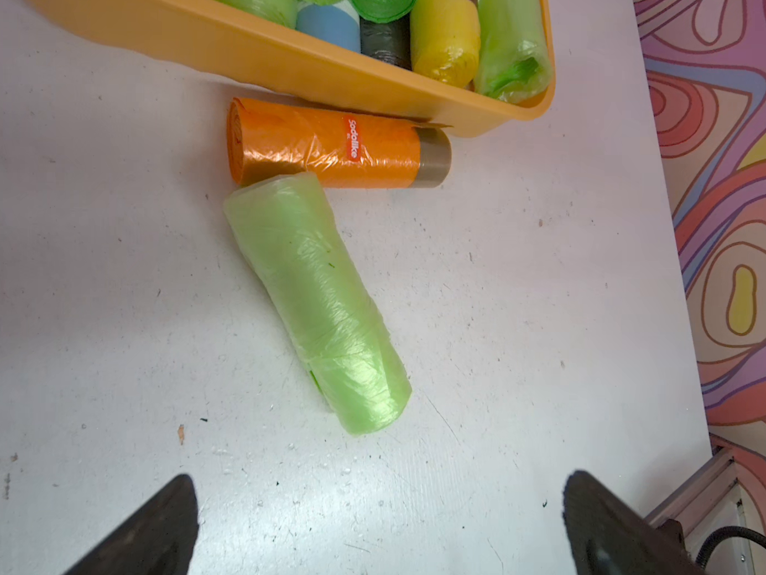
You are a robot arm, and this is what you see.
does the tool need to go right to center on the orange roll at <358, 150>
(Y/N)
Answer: N
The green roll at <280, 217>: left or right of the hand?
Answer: The green roll at <280, 217>? left.
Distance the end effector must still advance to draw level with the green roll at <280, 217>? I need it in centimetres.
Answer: 12.0 centimetres.
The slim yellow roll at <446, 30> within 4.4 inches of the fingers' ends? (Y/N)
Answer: N
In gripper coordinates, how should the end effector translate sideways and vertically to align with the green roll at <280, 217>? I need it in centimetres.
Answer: It's 4.8 centimetres left and 3.3 centimetres up in the gripper's frame.
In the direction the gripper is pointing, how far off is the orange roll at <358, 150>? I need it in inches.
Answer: 7.0 inches in the pointing direction.
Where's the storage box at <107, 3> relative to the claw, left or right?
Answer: Confirmed: left.
